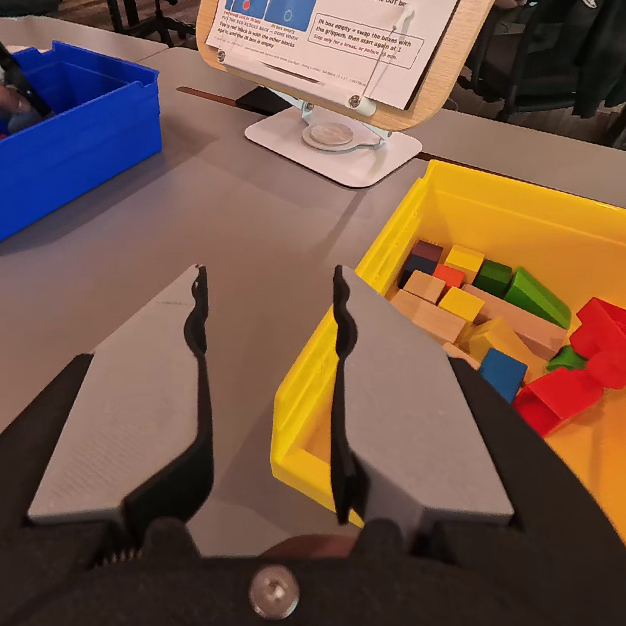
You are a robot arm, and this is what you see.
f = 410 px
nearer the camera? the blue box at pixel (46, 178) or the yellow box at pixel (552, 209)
the yellow box
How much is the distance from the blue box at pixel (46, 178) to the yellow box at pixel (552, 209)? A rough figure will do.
50 centimeters
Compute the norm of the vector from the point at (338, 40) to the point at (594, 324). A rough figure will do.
36 centimeters
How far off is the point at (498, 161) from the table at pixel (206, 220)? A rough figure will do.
41 centimeters
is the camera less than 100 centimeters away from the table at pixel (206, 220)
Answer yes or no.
yes
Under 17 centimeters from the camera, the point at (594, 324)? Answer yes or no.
no
